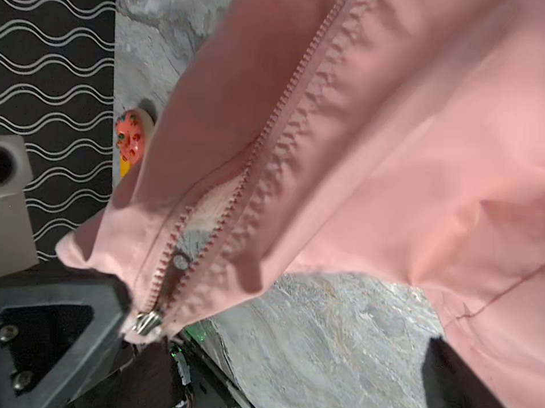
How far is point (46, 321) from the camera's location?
7.97 inches

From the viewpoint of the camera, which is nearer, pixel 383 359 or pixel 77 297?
pixel 77 297

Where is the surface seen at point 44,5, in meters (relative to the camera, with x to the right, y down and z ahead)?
(-0.321, -0.266, 0.533)

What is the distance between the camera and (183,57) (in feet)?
1.397

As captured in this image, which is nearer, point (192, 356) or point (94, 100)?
point (192, 356)

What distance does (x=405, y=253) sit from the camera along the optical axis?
0.742 feet

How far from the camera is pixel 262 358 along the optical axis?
0.408m

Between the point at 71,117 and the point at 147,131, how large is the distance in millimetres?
210

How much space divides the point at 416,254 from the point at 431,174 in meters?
0.054

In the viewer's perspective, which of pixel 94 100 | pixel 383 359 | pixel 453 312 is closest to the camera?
pixel 453 312

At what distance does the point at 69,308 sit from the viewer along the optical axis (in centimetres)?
19.5

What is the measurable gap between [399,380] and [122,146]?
0.403 m

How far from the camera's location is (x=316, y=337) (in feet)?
1.134

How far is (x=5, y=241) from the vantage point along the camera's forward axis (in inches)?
8.97

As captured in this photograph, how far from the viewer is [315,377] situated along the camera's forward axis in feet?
1.163

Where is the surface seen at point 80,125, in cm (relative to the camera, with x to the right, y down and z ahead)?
(-30.6, -12.2, 62.6)

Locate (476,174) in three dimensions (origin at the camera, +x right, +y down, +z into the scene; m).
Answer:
(0.097, -0.014, 0.177)

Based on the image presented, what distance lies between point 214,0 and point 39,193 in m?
0.430

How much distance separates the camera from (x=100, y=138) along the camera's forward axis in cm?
65.4

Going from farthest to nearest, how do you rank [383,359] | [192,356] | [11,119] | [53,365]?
[11,119], [192,356], [383,359], [53,365]

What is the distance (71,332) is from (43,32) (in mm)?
509

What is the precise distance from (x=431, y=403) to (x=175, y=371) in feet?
1.501

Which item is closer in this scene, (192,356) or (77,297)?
(77,297)
